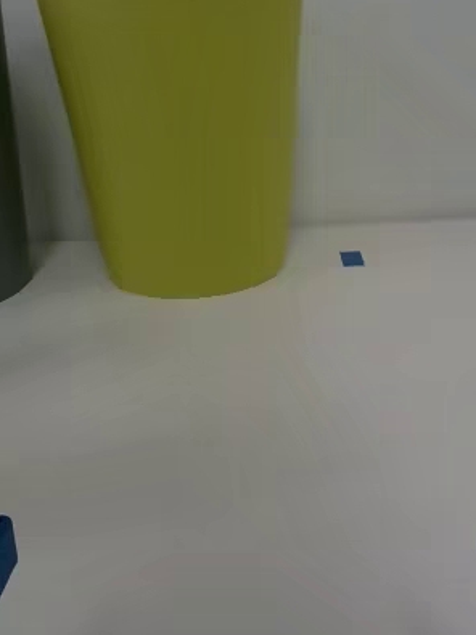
the light green bin seen at x=171, y=127 depth beyond point x=84, y=397 - 0.065 meters
point x=195, y=508 camera depth - 0.280 meters
3D distance between the light green bin seen at x=171, y=127 and point x=365, y=568 - 0.315 meters
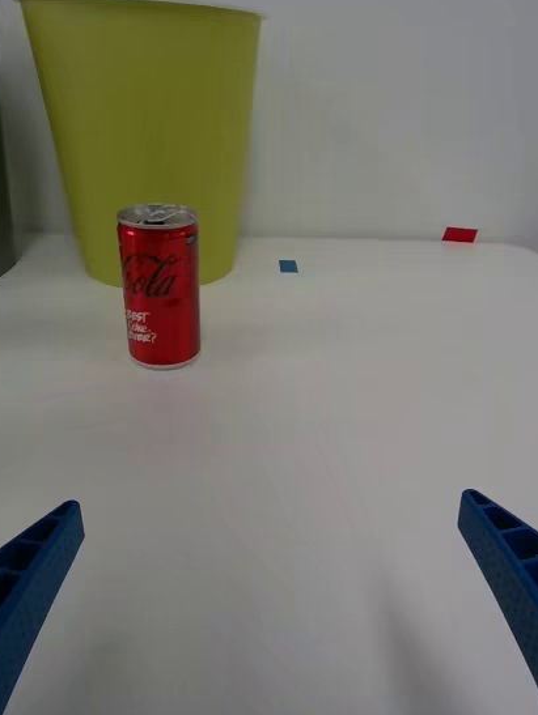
the red can seen at x=159, y=288 depth beyond point x=46, y=639 - 0.133 meters
the light green bin seen at x=143, y=126 camera depth - 0.404 meters
3D distance between the red can seen at x=159, y=288 and the light green bin seen at x=143, y=126 - 0.160 meters
